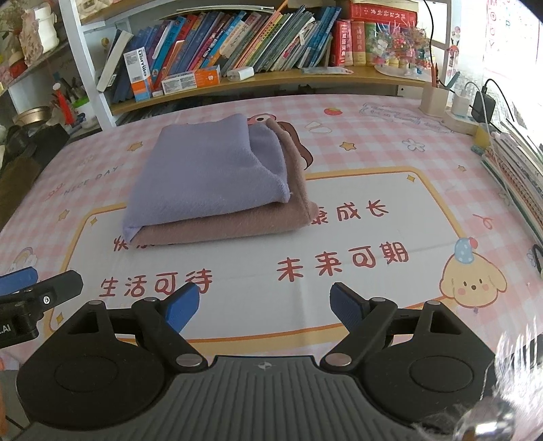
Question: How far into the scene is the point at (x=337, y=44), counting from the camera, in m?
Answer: 0.500

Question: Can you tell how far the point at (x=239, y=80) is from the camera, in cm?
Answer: 53.0

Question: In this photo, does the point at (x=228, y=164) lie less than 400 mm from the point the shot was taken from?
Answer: Yes

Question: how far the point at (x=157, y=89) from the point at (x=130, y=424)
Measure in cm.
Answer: 69.6

